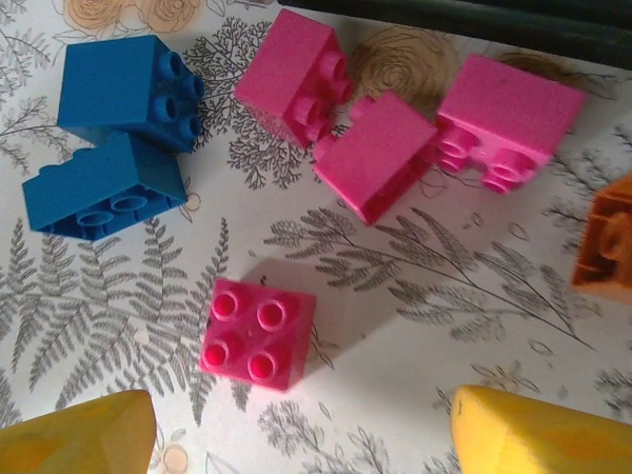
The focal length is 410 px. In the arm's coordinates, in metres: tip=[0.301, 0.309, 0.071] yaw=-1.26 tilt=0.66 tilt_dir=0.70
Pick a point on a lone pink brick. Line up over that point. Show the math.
Lone pink brick: pixel (258, 333)
Going straight down, the gripper lands at: (344, 378)
Gap right in the picture: about -0.023 m
Gap up in the picture: about 0.016 m
Picture right, in the arm's axes = (cos(yaw), sin(yaw)) = (cos(-1.26), sin(-1.26)) = (0.306, -0.952)
Picture up, in the arm's axes = (-sin(yaw), cos(yaw)) = (0.952, 0.306)
Move = gap right * picture right + gap up * picture up = -0.023 * (0.306, -0.952) + 0.016 * (0.952, 0.306) = (0.008, 0.027) m
Target = tip + move = (0.301, 0.309) + (0.008, 0.027) = (0.309, 0.336) m
Length of the move = sqrt(0.008^2 + 0.027^2) = 0.028 m
Already lined up (within 0.02 m)? 0.028 >= 0.02, so no
